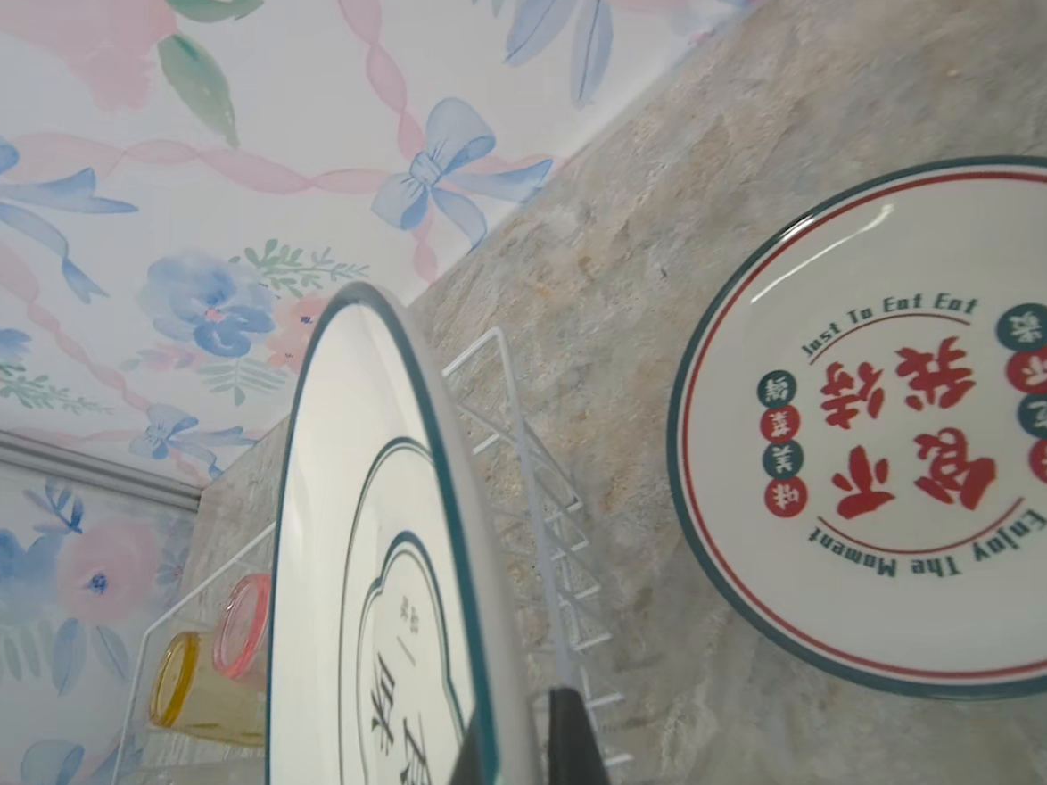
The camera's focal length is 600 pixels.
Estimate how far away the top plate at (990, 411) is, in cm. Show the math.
True span ~ 19.0 cm
Edges: (963, 161), (1009, 694)
Span in pixels = sqrt((1009 - 963)**2 + (694 - 161)**2) = 535 px
Distance = focal length * true span / span in pixels = 600 * 19.0 / 535 = 21.3 cm
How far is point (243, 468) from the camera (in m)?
0.819
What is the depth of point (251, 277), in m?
0.640
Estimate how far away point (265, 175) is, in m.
0.552
